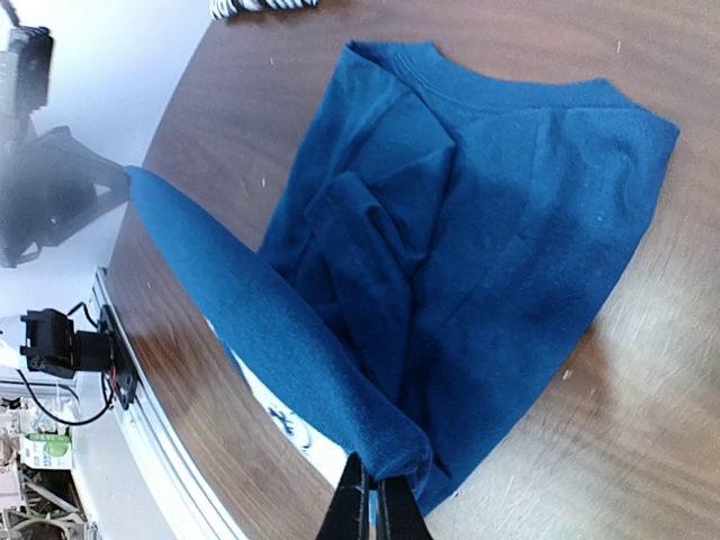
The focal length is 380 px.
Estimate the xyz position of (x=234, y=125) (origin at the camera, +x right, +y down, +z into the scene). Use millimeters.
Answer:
(-142, -155, 379)

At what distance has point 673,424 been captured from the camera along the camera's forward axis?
129 mm

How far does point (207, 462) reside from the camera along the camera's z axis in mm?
321

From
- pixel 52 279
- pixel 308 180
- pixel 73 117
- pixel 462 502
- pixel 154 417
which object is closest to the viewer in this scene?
pixel 462 502

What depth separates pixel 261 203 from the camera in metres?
0.324

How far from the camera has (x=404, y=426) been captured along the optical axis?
9.0 centimetres

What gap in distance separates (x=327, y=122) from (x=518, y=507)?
0.944ft

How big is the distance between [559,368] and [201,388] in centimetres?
31.6

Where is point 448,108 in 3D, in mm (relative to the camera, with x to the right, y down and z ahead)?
(53, -102, 227)

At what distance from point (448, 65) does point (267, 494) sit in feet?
1.162

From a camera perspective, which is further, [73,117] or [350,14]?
[73,117]

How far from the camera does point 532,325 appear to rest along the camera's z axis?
0.576ft

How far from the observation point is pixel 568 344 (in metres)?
0.164

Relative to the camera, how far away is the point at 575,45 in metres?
0.183

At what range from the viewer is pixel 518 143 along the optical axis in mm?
195

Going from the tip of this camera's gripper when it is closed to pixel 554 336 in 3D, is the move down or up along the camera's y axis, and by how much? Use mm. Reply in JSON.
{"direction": "up", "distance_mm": 21}

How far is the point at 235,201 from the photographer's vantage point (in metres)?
0.348

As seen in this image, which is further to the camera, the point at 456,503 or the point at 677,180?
the point at 456,503

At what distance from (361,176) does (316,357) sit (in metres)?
0.174

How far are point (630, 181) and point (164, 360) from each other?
0.461m

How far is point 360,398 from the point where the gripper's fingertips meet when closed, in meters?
0.021

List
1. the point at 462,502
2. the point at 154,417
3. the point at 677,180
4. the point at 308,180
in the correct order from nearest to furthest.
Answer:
the point at 677,180 → the point at 462,502 → the point at 308,180 → the point at 154,417

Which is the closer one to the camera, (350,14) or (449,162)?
(449,162)

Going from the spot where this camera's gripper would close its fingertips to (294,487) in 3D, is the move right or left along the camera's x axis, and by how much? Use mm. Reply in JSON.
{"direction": "left", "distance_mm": 56}

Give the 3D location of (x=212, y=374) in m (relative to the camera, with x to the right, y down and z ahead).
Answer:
(-0.145, 0.100, 0.331)

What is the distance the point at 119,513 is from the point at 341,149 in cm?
66.6

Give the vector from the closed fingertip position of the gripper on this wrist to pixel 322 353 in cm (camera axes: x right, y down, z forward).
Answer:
(-1.3, -3.1, 0.9)
